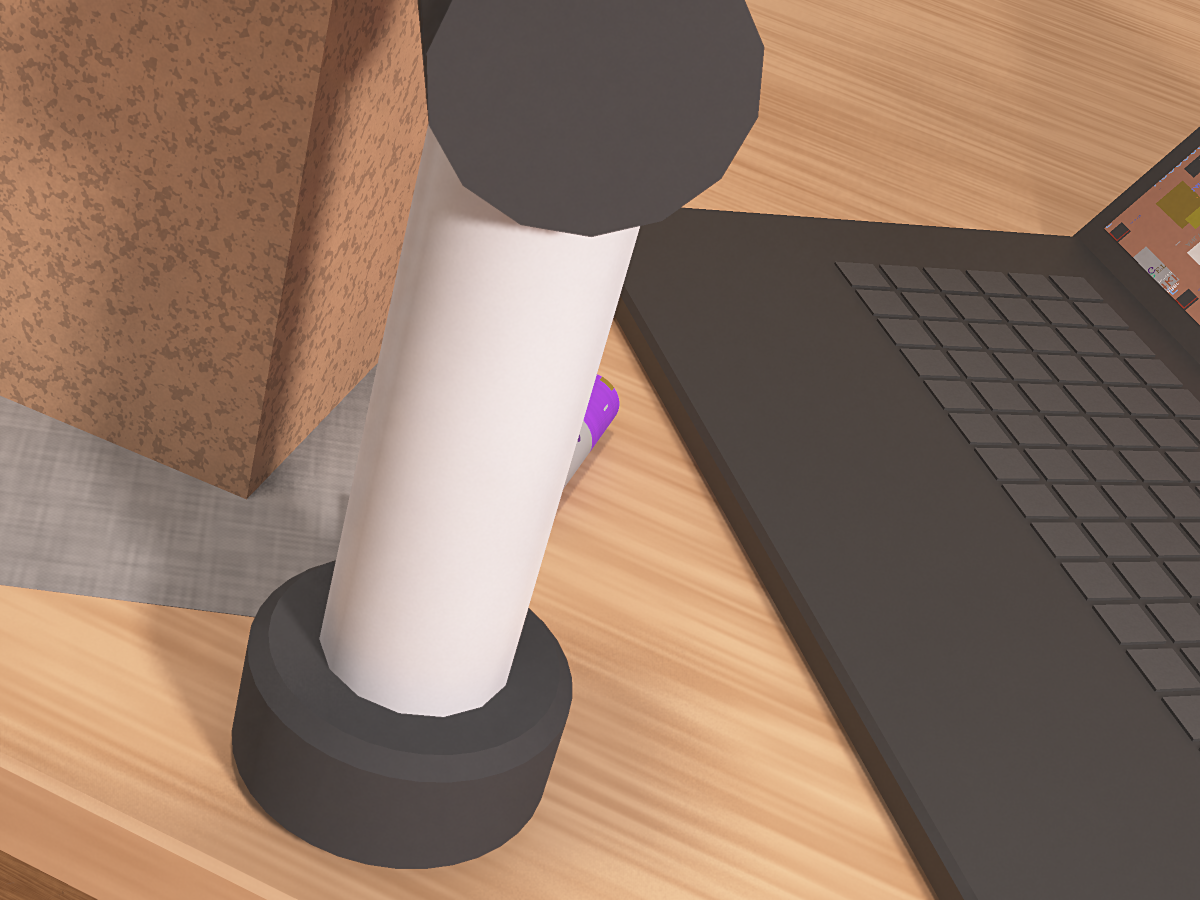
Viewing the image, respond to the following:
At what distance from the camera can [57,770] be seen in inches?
15.66

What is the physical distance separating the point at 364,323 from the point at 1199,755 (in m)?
0.26

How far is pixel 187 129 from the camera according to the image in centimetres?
44.0

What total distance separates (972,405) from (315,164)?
10.19 inches

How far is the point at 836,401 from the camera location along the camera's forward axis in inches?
23.09

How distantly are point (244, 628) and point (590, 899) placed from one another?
112mm

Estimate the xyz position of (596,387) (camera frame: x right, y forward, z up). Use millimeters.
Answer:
(-1, 546, 19)

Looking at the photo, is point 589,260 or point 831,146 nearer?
point 589,260

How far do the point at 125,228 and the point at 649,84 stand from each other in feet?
0.68

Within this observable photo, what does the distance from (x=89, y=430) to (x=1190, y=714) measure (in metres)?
0.31

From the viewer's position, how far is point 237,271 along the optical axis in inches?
17.92

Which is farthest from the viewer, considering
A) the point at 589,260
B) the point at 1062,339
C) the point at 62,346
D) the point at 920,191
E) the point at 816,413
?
the point at 920,191

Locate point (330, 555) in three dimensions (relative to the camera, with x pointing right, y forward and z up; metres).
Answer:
(-0.071, 0.480, -0.028)

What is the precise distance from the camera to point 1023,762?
46.2 centimetres

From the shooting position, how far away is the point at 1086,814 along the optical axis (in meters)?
0.45

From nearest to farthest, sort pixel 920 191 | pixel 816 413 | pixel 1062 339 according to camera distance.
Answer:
pixel 816 413 → pixel 1062 339 → pixel 920 191

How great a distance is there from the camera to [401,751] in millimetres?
379

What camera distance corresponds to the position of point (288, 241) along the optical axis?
446mm

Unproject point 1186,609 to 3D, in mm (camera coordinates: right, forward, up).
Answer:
(173, 536, -47)

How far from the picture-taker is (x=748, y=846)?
43.1 cm

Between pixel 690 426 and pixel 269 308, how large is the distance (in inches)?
6.06

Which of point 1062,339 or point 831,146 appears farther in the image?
point 831,146
